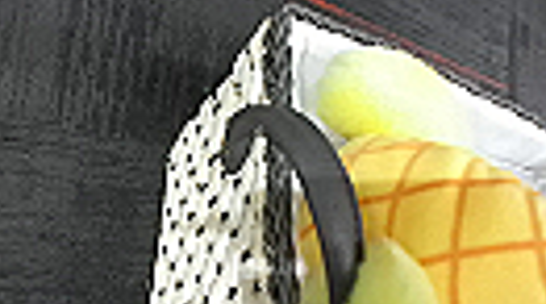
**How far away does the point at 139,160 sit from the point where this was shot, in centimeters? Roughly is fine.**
41

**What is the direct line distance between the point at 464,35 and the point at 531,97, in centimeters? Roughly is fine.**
34

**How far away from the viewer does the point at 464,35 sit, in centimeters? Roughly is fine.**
80

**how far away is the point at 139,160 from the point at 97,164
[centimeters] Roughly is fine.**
4

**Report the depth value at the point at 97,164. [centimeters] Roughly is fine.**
39

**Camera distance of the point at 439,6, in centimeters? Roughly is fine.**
75

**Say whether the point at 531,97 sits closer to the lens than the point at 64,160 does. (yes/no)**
No

